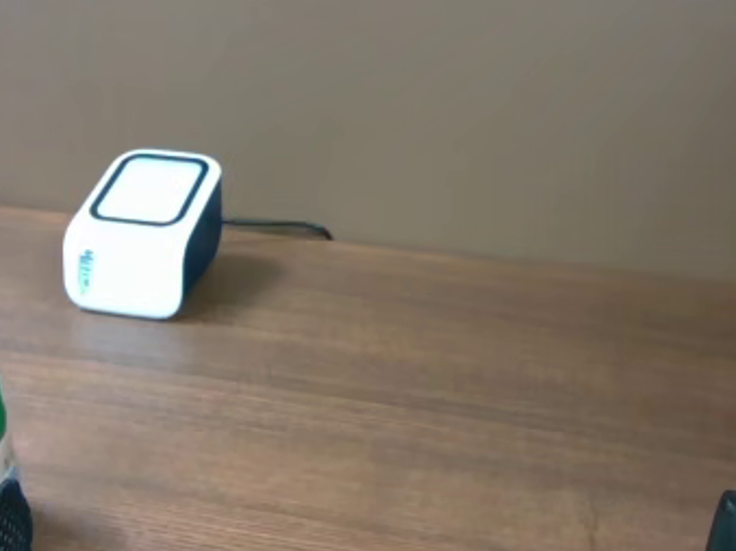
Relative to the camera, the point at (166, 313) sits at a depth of 0.499 metres.
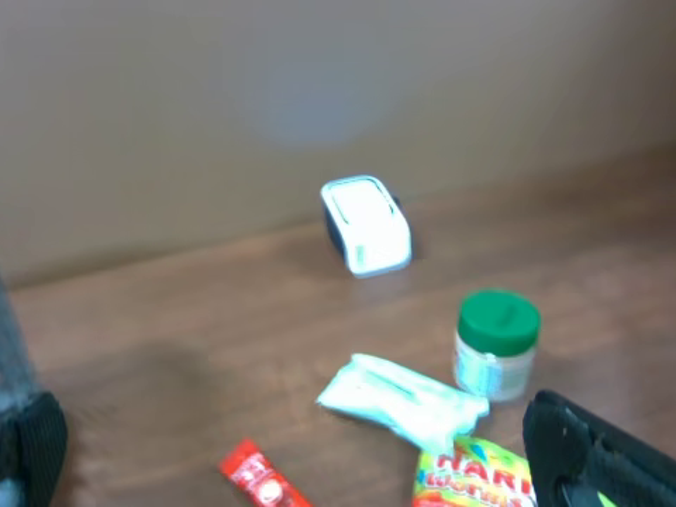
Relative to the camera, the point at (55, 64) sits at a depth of 0.520 metres.
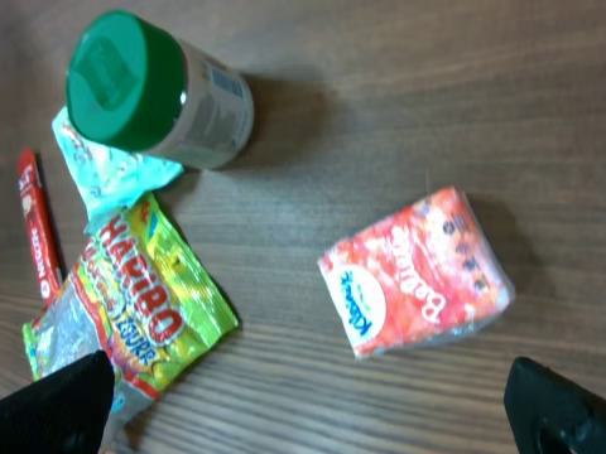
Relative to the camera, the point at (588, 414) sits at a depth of 0.067 metres.
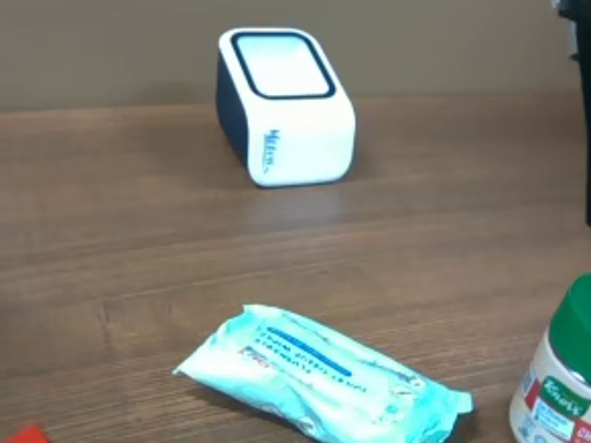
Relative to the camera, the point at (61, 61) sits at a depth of 0.580 metres.
